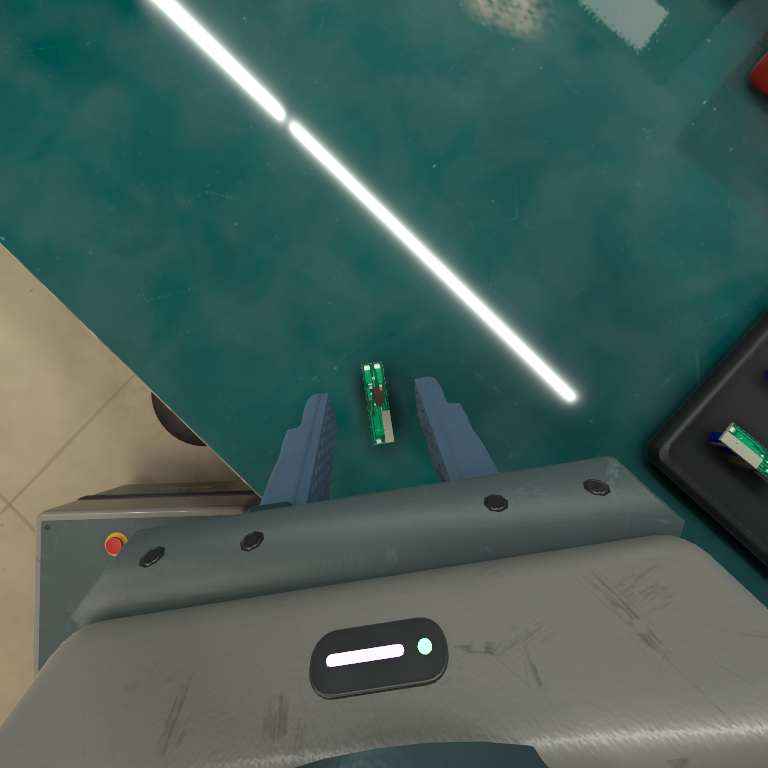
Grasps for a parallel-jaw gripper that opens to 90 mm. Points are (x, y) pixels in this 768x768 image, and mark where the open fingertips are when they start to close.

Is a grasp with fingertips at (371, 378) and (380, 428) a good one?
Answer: No

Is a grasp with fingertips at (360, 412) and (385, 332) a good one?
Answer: No

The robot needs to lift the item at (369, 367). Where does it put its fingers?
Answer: [[349, 407], [407, 398]]

